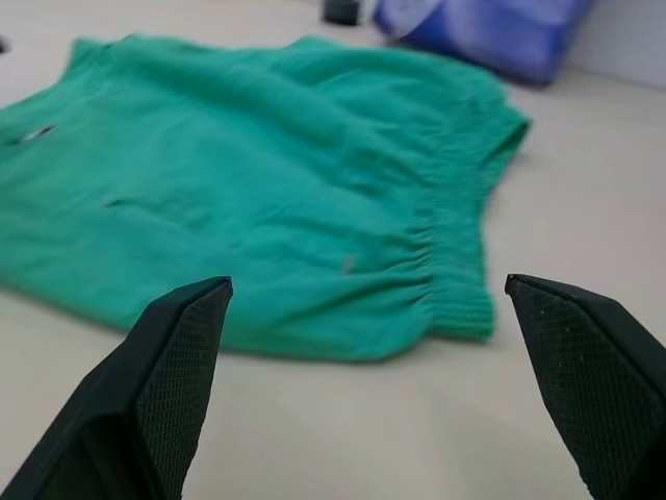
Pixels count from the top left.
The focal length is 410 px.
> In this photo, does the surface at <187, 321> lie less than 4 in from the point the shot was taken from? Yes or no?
Yes.
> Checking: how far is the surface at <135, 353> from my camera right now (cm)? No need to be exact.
6 cm.
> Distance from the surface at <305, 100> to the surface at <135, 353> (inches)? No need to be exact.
10 in.
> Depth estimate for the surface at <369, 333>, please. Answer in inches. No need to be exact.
6 in.
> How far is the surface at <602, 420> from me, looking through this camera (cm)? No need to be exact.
7 cm.
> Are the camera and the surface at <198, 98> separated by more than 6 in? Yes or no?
Yes.
